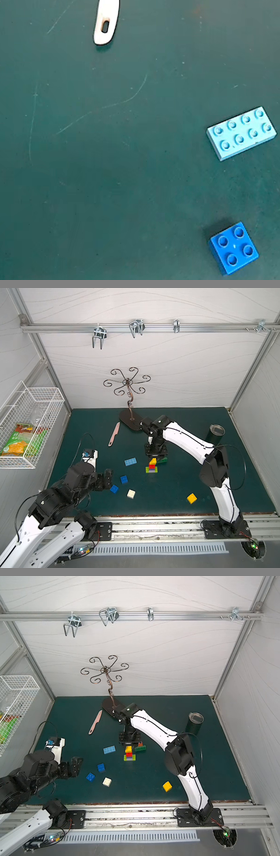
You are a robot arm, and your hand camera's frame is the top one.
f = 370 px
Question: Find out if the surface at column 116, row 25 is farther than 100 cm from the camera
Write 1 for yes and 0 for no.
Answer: 0

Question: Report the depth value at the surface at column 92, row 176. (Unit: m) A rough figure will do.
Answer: 0.35

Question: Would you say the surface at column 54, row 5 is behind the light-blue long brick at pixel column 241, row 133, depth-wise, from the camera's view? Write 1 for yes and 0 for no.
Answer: 1

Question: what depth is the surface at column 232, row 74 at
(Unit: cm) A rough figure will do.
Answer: 39

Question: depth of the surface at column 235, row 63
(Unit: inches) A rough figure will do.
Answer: 16

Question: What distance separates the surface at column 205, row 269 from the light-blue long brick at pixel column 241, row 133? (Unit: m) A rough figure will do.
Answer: 0.13

